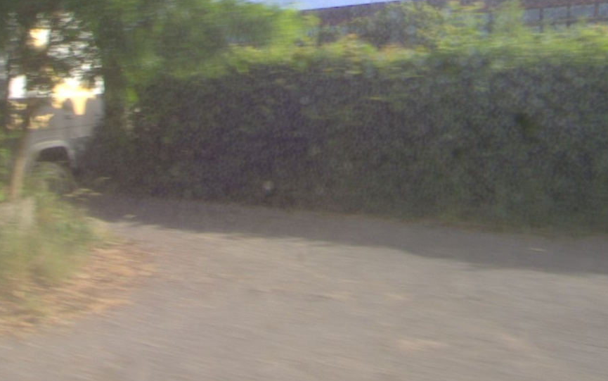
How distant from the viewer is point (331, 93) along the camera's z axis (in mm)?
9585

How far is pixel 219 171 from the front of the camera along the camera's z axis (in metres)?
10.5

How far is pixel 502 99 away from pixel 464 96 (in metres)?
0.53

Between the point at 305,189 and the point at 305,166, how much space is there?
0.64 m

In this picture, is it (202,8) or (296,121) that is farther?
(296,121)

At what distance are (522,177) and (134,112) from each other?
6.11m

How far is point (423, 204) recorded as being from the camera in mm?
8933

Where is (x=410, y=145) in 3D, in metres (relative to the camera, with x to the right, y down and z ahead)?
(1.40, -0.59, 9.33)

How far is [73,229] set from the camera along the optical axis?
6439 millimetres

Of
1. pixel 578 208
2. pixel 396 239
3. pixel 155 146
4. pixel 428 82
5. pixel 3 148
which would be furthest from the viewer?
pixel 155 146

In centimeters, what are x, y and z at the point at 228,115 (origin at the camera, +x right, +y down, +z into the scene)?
(-117, -111, 1053)

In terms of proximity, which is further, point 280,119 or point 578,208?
point 280,119

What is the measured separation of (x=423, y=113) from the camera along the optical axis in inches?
363

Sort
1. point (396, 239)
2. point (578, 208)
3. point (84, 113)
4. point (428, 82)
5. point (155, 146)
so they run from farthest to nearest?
1. point (155, 146)
2. point (84, 113)
3. point (428, 82)
4. point (578, 208)
5. point (396, 239)

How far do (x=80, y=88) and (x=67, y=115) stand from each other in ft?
1.69

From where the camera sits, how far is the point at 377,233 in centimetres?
745

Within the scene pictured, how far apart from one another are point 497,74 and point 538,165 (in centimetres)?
118

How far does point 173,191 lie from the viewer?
10.7 m

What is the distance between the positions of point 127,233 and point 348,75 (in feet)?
13.3

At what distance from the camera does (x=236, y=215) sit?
8613mm

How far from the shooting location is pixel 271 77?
33.6 ft

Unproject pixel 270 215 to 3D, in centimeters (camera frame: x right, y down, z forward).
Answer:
(-42, 29, 856)

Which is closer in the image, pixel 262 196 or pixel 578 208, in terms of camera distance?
pixel 578 208
